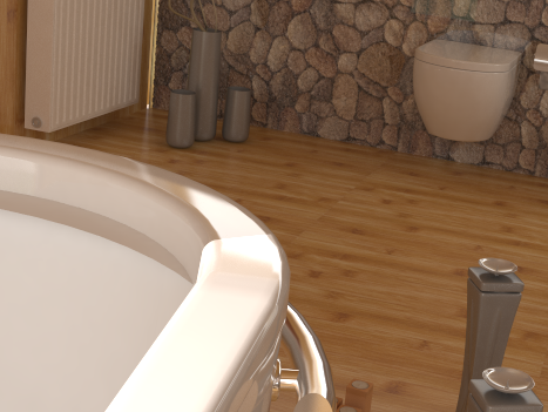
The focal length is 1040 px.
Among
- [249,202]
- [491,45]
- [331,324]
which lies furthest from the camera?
[491,45]

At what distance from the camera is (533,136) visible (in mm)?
4216

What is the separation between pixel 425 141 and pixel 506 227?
91 centimetres

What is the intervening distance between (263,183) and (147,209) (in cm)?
255

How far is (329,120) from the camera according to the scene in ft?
14.8

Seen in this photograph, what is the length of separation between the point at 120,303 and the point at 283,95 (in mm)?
3315

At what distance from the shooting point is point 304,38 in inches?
175

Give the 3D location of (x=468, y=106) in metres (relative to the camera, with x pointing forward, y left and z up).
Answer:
(3.82, -0.72, 0.37)

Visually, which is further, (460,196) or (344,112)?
(344,112)

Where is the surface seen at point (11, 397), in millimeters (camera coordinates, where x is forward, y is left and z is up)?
(1399, 337, -247)

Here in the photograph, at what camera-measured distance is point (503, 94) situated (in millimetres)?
3857

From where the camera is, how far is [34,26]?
373cm

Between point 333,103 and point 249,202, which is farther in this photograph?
point 333,103

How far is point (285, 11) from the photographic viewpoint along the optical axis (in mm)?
4454

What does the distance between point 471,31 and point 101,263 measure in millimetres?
3154

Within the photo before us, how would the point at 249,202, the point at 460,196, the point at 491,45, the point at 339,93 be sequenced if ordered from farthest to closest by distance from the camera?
1. the point at 339,93
2. the point at 491,45
3. the point at 460,196
4. the point at 249,202

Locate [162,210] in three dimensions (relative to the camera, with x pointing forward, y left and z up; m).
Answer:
(1.23, 0.13, -0.01)

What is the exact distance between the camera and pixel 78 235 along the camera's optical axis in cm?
134

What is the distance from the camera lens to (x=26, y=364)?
1.39 metres

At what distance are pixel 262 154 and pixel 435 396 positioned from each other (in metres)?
2.04

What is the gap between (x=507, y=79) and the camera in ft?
12.6

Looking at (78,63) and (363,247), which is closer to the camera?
(363,247)

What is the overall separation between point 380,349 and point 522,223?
4.24ft
